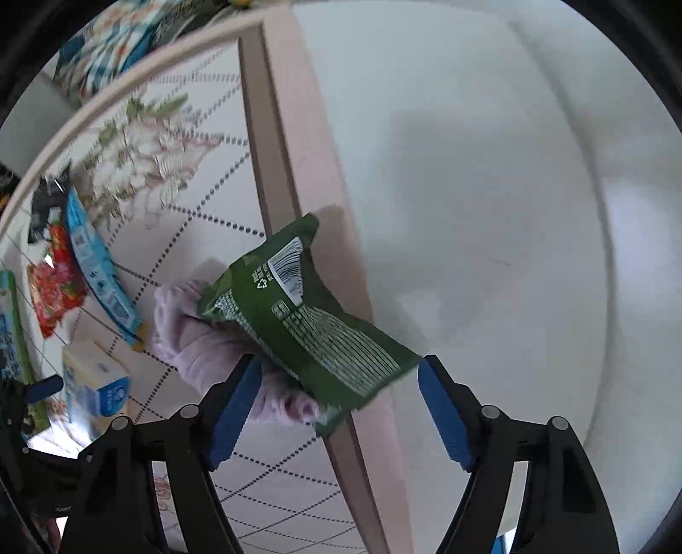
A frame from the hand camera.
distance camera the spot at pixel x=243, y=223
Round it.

0.16m

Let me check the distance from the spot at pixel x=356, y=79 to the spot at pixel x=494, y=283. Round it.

0.18m

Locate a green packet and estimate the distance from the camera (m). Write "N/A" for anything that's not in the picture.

x=307, y=324, 0.12m

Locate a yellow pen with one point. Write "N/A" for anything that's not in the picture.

N/A

